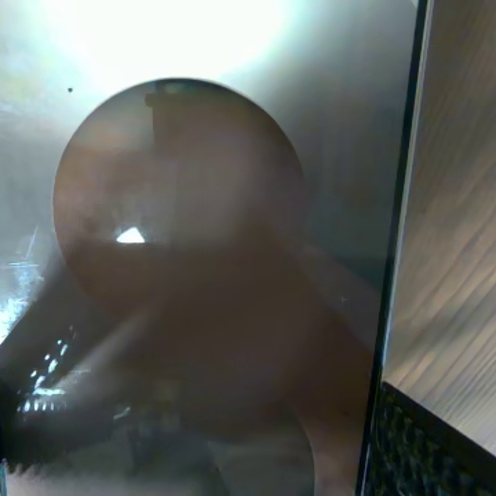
Q: Is my end effector aligned on the phone seen at (181, 166) inside 2 centimeters?
A: No
Q: How far in the gripper's pointing direction does the phone seen at (181, 166) lie beyond the fingertips (cm)?
A: 0.6 centimeters
